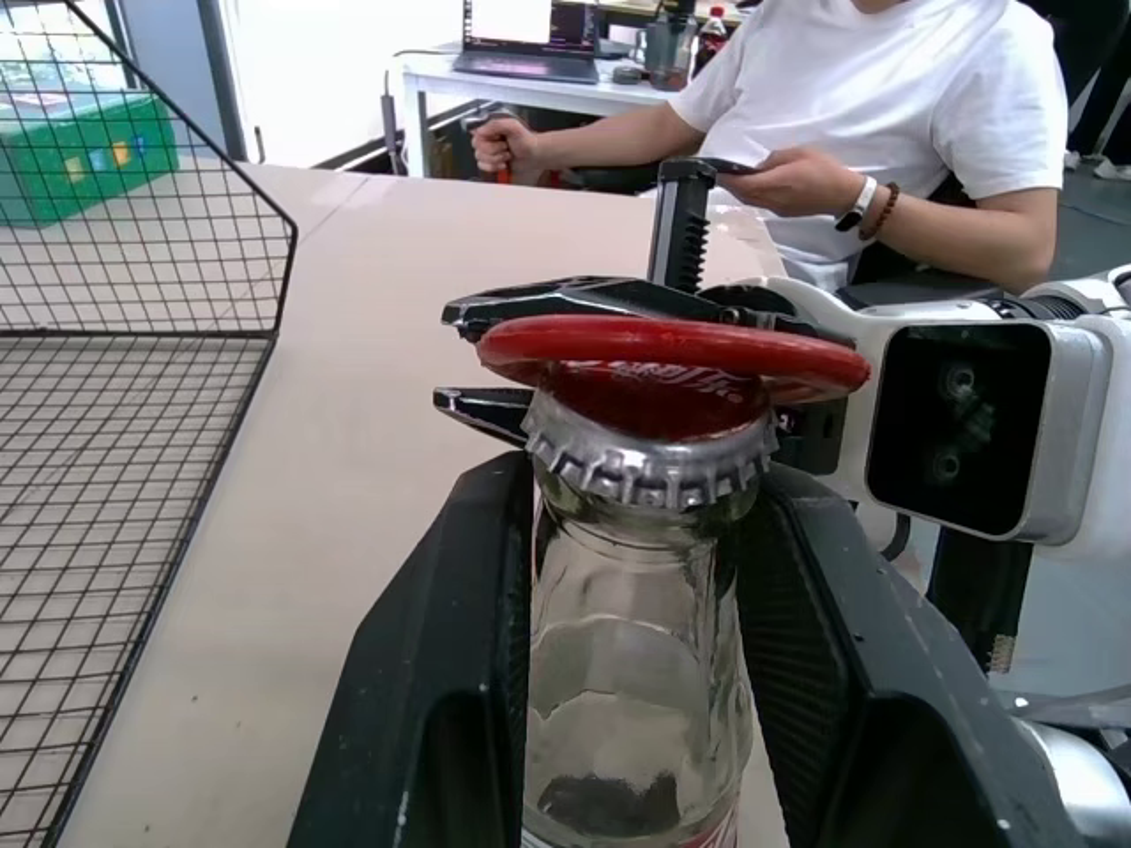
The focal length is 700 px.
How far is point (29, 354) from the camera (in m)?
0.387
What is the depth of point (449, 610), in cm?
6.5
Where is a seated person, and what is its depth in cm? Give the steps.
Position in the image: (882, 124)
Edges: (472, 146), (1064, 146)
Span in pixels = 1064 - 472 = 592 px
Actual span ≈ 71.9 cm
Depth = focal length × actual span / span in pixels = 700 × 71.9 / 592 = 85.0 cm
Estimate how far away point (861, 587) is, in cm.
6.6
